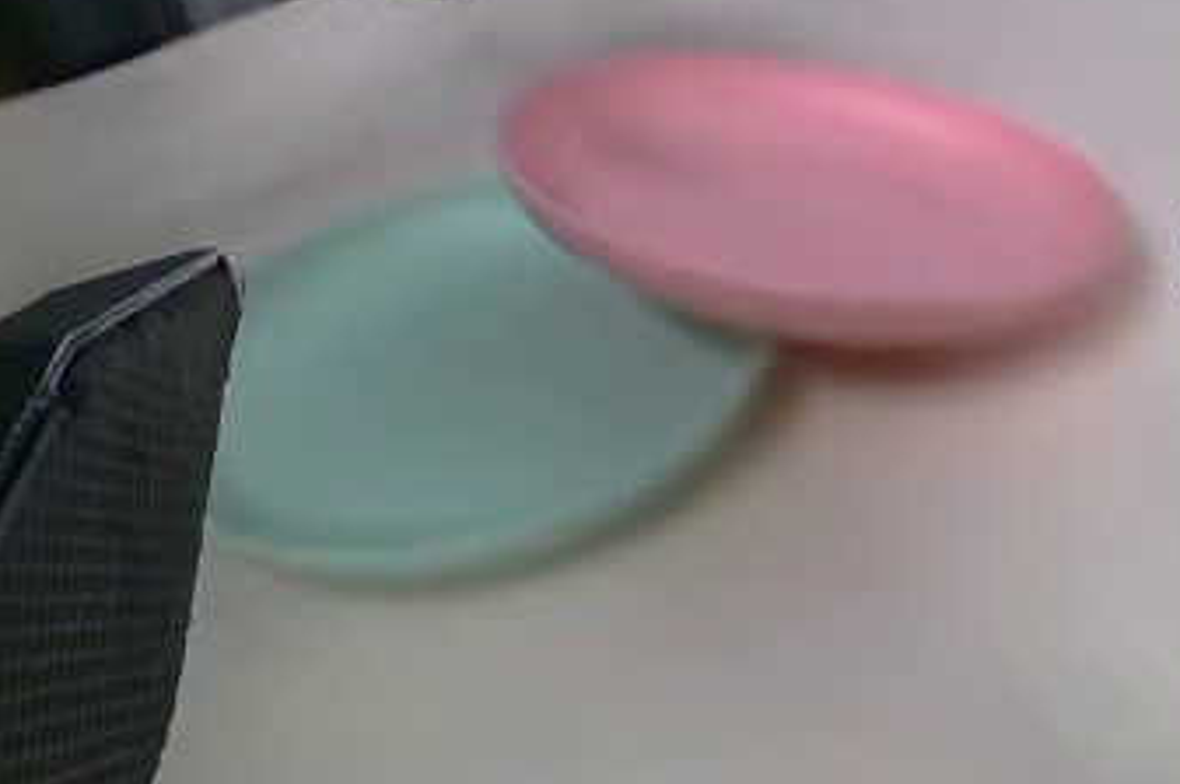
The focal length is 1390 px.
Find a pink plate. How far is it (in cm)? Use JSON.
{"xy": [667, 155], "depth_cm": 49.1}
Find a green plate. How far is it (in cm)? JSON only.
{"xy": [404, 446], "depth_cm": 39.4}
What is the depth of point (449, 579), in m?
0.35
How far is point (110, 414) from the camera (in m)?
0.08
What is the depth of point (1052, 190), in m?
0.45
